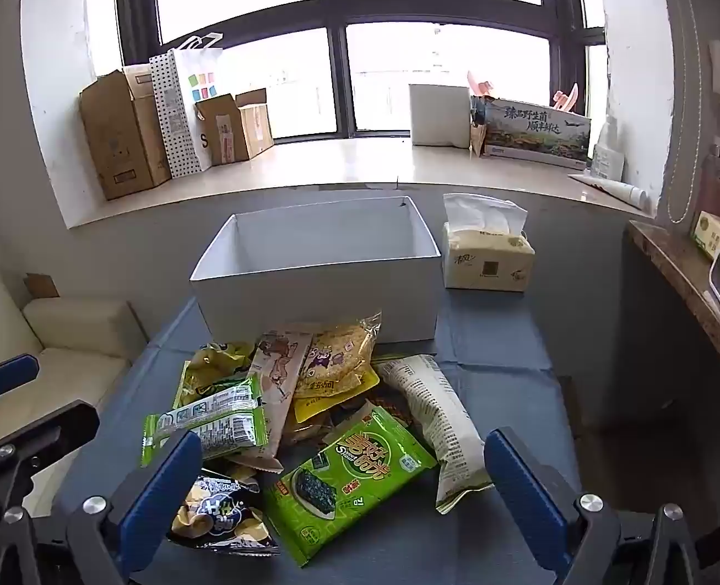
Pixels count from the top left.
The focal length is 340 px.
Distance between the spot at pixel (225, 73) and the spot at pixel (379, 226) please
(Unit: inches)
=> 35.3 inches.
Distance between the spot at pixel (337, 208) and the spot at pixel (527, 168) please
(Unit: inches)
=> 19.2 inches.
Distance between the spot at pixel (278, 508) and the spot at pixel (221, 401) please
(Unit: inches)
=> 4.5 inches.
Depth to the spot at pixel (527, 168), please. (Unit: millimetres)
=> 695 millimetres.
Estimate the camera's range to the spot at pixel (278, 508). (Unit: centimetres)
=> 24.0 centimetres.
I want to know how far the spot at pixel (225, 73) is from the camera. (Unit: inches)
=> 36.3 inches.
